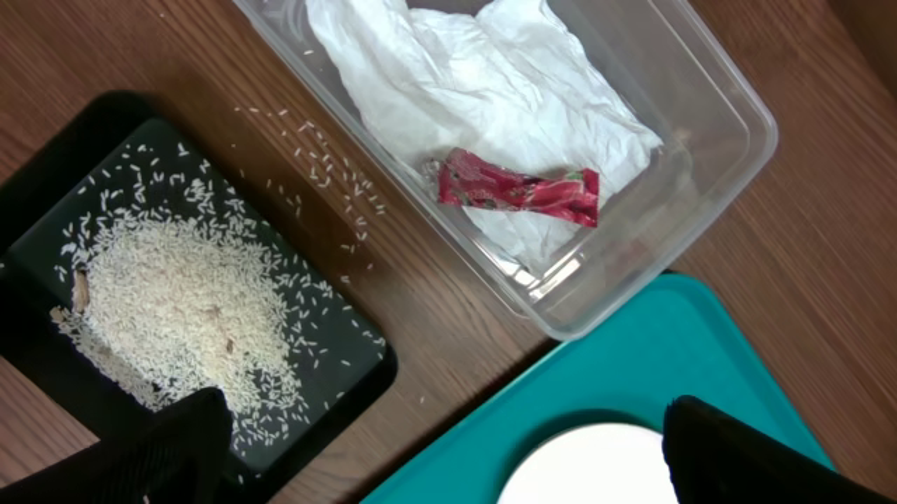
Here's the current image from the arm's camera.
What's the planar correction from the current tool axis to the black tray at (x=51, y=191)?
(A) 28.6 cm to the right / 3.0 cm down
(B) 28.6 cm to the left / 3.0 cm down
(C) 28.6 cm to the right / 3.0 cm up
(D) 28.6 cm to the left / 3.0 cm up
B
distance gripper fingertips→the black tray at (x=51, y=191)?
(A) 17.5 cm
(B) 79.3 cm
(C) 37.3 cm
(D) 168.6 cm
C
